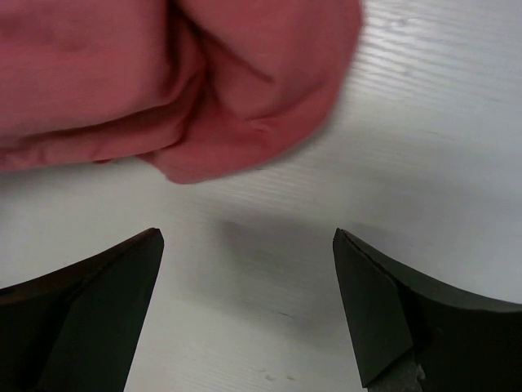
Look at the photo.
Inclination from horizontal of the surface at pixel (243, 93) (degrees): 18°
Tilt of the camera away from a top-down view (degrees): 21°
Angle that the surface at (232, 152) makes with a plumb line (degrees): 87°
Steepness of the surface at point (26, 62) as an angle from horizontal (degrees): 22°
